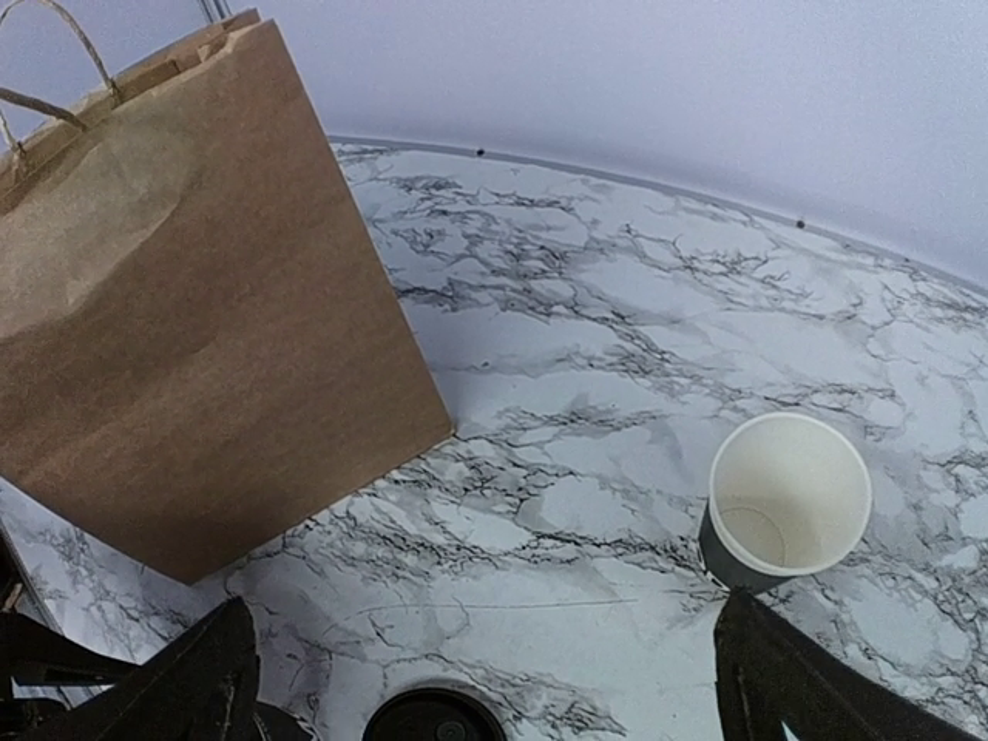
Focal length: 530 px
fingertips → the black lid	23 centimeters
fingertip plane to the bag at (213, 371)	17 centimeters
the bag at (213, 371) lateral side	Left
